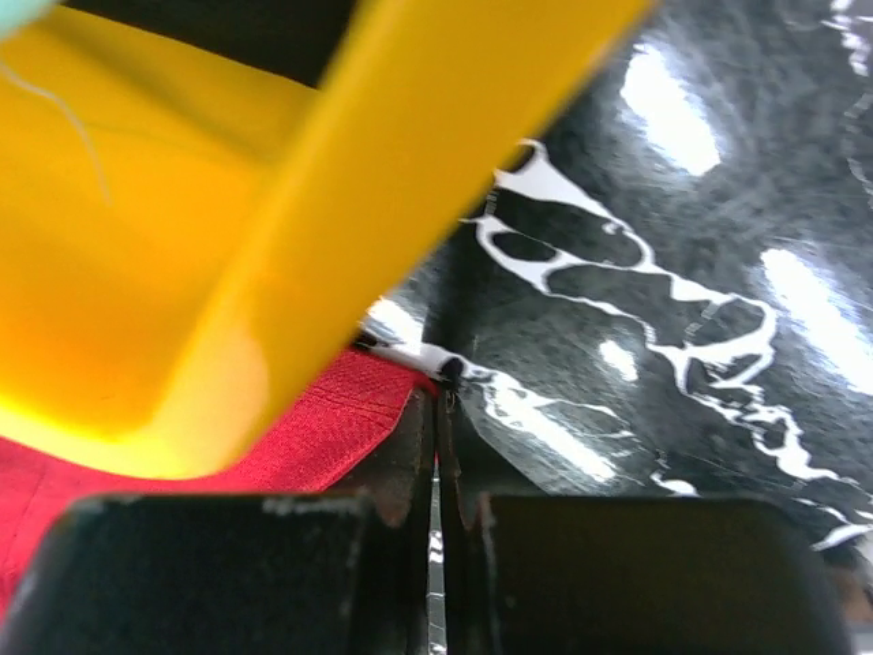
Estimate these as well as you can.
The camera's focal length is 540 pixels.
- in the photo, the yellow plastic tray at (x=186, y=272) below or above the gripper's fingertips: Above.
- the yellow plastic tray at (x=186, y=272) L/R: Left.
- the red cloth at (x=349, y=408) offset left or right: Left by 2.4 cm.
